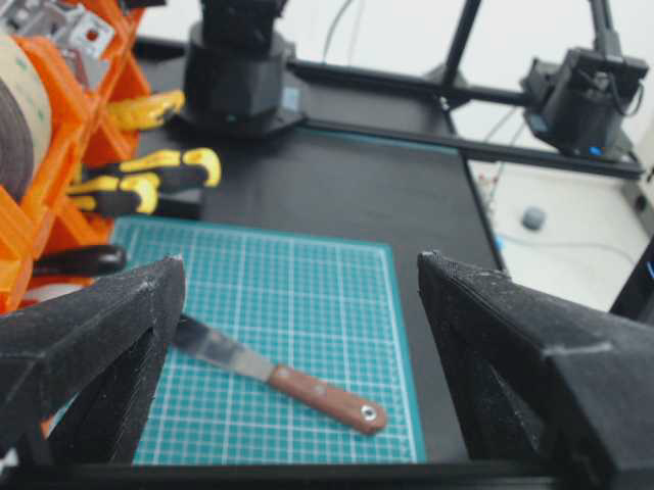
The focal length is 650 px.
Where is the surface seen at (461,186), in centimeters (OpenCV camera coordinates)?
(20.9, -7.8, 92.8)

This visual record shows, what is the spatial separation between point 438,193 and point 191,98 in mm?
376

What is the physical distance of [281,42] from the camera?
3.149 feet

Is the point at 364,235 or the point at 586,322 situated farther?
the point at 364,235

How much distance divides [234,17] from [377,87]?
13.61 inches

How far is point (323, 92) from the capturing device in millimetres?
1096

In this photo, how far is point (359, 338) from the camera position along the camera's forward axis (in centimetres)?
60.9

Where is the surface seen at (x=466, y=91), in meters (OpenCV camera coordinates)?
(0.279, -0.277, 1.199)

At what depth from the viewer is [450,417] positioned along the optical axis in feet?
1.840

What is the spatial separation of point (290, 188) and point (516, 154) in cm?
44.9

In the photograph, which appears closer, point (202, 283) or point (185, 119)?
point (202, 283)

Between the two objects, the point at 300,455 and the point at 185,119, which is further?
the point at 185,119

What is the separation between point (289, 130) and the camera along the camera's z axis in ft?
3.153

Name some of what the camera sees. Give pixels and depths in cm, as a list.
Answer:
- scraper (281,376): 54.0 cm

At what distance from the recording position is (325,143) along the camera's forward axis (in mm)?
940

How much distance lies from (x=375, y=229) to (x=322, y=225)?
0.227ft

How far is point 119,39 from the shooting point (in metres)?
0.473

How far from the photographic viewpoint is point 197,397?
1.704 ft
